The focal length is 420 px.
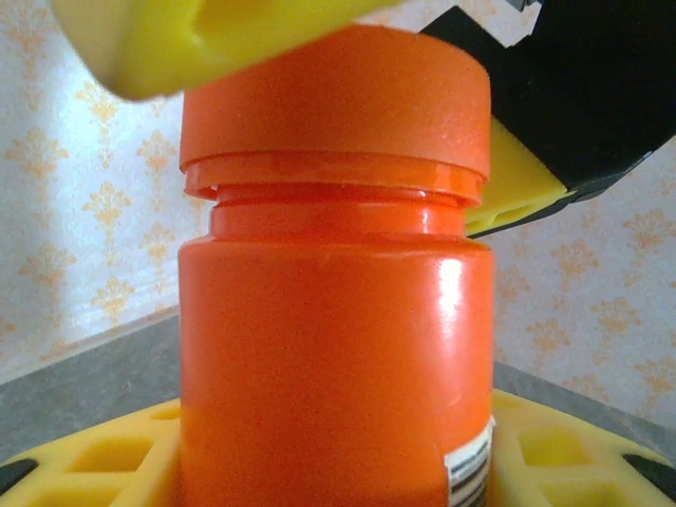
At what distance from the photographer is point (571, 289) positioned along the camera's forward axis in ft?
1.91

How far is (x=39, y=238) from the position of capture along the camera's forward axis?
1.488ft

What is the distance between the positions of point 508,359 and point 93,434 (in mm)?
675

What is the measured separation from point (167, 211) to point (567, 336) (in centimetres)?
60.2

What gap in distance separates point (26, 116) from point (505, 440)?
1.683 feet

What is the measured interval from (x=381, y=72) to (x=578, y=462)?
0.06 m

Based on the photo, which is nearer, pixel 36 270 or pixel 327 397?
pixel 327 397

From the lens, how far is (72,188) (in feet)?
1.54

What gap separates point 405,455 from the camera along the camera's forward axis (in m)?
0.05

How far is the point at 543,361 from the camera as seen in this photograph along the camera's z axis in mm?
622

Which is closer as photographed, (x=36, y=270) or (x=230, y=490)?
(x=230, y=490)

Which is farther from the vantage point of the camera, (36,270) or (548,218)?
(548,218)

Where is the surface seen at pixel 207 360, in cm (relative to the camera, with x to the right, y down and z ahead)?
(-1.7, 1.4, 5.5)

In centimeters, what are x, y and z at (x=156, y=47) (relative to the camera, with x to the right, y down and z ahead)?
(-1.4, -1.6, 3.2)

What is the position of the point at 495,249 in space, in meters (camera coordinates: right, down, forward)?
(0.246, -0.007, 0.627)

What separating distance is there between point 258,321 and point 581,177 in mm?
87

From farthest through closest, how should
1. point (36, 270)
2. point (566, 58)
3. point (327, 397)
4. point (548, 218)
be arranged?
point (548, 218)
point (36, 270)
point (566, 58)
point (327, 397)

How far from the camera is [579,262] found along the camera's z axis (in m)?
0.57

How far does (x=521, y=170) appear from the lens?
0.330ft

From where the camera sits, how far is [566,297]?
1.930ft

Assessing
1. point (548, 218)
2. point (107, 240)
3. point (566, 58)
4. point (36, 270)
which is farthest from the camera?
point (548, 218)

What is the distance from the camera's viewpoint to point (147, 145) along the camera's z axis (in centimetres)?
53.4

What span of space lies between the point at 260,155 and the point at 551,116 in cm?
8.4
